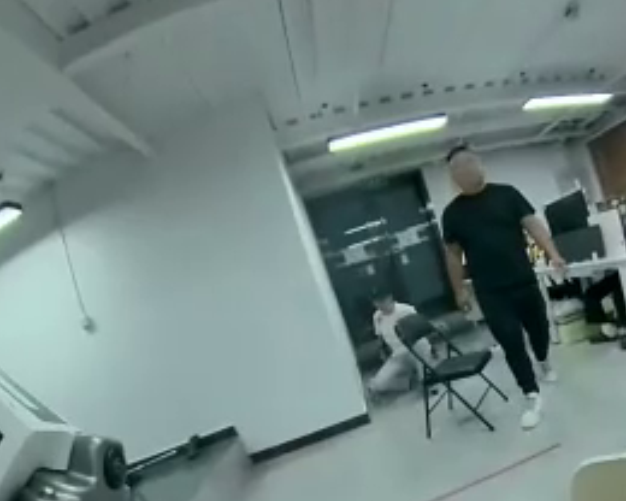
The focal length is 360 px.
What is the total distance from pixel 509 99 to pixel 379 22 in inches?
76.94

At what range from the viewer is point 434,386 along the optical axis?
9.207 feet

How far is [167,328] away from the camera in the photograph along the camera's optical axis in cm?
292.7

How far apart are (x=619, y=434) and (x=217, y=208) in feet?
10.116

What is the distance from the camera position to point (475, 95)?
3.680 m

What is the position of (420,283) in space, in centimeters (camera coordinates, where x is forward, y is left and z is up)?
(452.8, -133.9, -38.4)

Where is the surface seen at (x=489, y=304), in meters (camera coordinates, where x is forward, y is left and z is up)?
(1.899, -0.996, -0.281)

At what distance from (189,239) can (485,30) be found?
289.8 centimetres

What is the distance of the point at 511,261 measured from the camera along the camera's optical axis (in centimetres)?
183.0

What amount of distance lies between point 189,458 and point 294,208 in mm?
2131

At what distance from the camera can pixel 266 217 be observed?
3.024m

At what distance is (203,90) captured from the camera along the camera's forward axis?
290.8 centimetres

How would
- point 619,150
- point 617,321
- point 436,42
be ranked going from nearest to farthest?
point 617,321, point 436,42, point 619,150

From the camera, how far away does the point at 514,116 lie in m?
4.340

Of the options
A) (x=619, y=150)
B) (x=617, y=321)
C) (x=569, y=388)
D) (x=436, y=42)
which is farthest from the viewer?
(x=619, y=150)

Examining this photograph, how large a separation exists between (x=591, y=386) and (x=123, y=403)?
11.519ft

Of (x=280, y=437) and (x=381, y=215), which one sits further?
(x=381, y=215)

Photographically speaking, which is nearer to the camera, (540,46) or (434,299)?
(540,46)

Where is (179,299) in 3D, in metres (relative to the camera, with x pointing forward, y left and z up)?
(2.958, 1.053, -0.350)

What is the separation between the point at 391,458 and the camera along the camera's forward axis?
6.148 ft

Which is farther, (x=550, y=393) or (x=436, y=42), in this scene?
(x=436, y=42)

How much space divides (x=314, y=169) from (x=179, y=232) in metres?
2.094

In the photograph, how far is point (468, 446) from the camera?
5.315 ft
